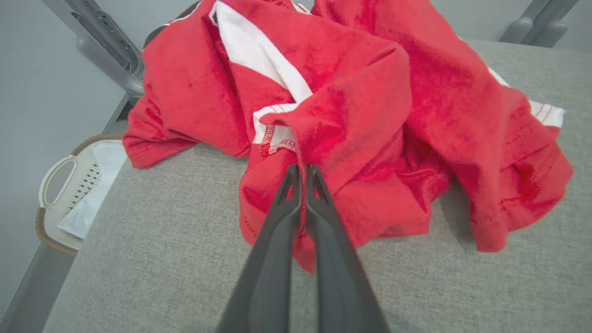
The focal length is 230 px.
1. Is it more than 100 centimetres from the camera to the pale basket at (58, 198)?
No
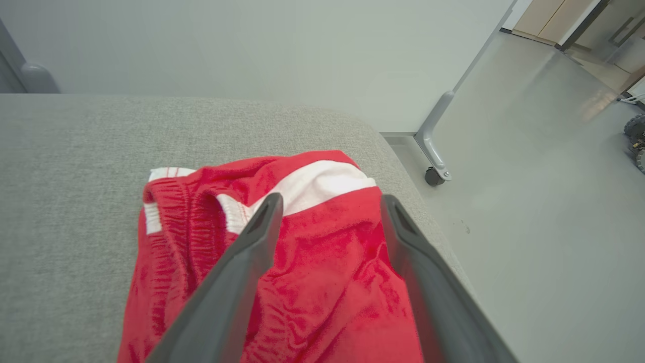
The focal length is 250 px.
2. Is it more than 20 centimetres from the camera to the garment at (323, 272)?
No
